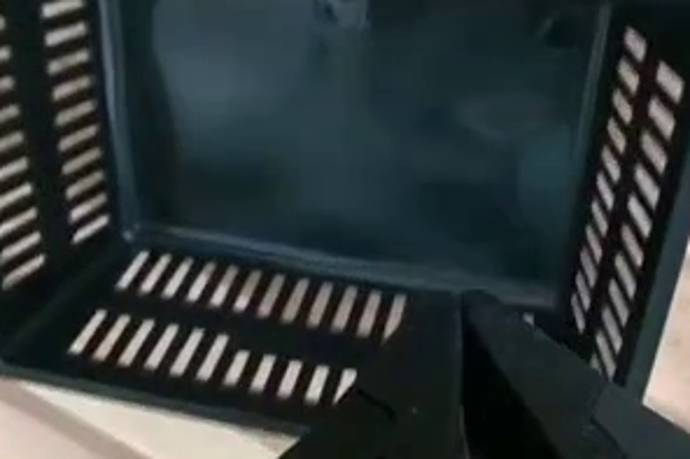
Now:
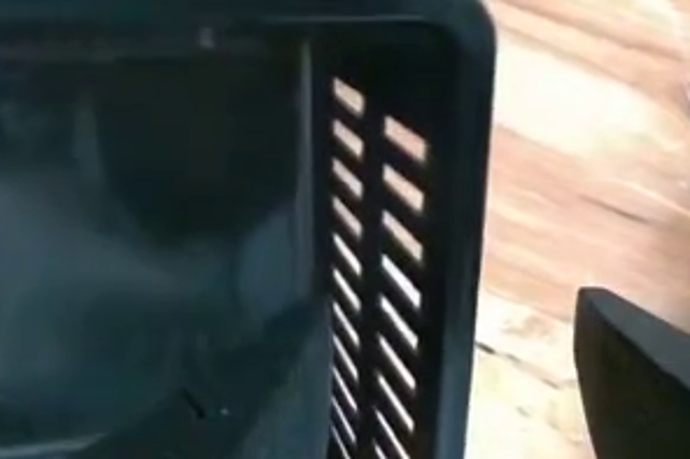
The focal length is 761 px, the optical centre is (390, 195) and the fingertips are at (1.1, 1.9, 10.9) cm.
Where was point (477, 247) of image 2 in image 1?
out of view
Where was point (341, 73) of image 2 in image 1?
[634, 23]
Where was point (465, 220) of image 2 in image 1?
out of view
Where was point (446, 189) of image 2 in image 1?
out of view
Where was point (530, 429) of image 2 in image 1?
out of view
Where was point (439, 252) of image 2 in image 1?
[675, 172]
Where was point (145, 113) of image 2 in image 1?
[480, 34]
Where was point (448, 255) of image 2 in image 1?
[681, 176]
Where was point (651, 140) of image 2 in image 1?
out of view
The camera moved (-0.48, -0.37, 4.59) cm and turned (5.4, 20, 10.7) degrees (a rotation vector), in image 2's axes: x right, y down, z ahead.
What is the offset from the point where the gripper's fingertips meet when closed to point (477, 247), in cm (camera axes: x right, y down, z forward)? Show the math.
Same point in image 1: out of view, so can't triangulate
Depth: about 9.4 cm
Right of the camera = (x - centre x) * depth / focal length = (477 - 390) * 9.4 / 761 = 1.1 cm
Down from the camera = (y - centre y) * depth / focal length = (247 - 195) * 9.4 / 761 = 0.6 cm
Offset = (right, down, depth) - fingertips = (1.1, 0.6, 9.4) - (1.1, 1.9, 10.9) = (0.0, -1.3, -1.5) cm
Between the fingers? maybe
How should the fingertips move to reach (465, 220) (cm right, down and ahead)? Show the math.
Same point in image 1: out of view, so can't triangulate
Depth: about 9.2 cm
Right of the camera = (x - centre x) * depth / focal length = (465 - 390) * 9.2 / 761 = 0.9 cm
Down from the camera = (y - centre y) * depth / focal length = (220 - 195) * 9.2 / 761 = 0.3 cm
Offset = (right, down, depth) - fingertips = (0.9, 0.3, 9.2) - (1.1, 1.9, 10.9) = (-0.2, -1.6, -1.7) cm
Between the fingers? no
